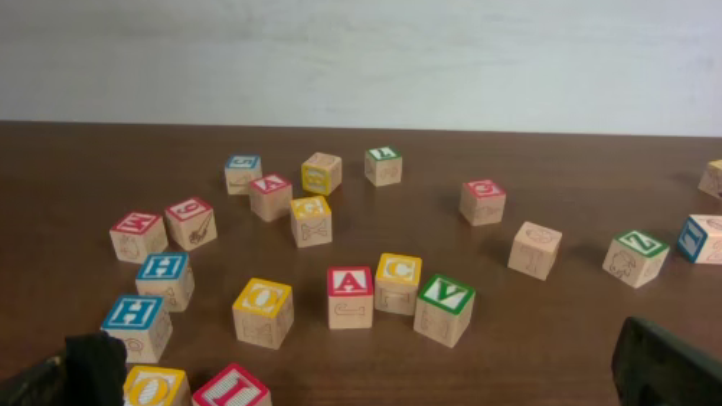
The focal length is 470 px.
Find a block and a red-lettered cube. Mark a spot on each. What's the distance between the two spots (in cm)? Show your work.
Block: at (263, 305), depth ≈ 29.9 cm
Red-lettered cube: at (139, 232), depth ≈ 36.6 cm
Difference across the image ≈ 11.8 cm
Depth difference = 36.6 - 29.9 = 6.7 cm
Distance = √(difference across the image² + depth difference²) = √(11.8² + 6.7²) = 13.6 cm
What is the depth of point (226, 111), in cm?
61.8
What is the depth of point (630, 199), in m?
0.478
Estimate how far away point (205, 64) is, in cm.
58.7
